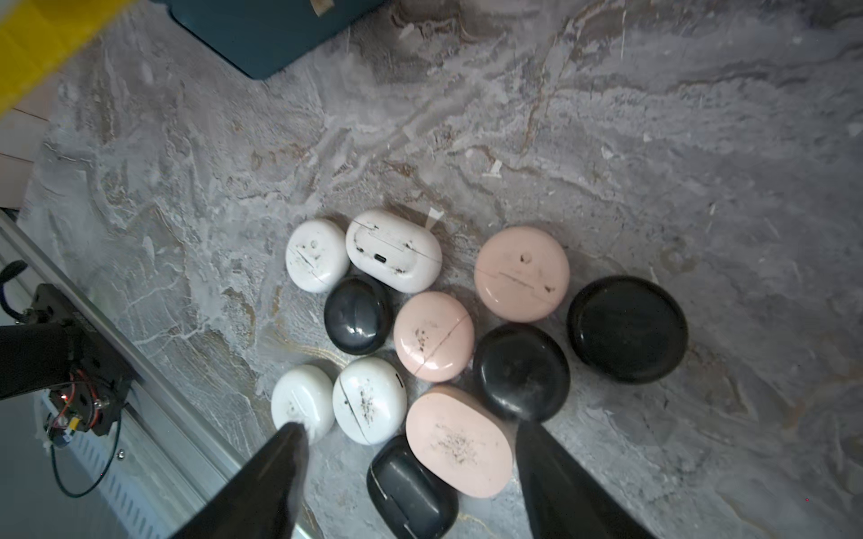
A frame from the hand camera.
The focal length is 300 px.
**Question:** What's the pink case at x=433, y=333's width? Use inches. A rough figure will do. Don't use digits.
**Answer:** Two inches.

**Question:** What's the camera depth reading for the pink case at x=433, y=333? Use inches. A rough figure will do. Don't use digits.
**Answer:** Seven inches.

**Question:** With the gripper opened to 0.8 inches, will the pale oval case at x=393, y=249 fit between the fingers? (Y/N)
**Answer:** N.

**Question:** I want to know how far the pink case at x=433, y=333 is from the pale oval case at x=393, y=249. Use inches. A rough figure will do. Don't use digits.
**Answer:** Two inches.

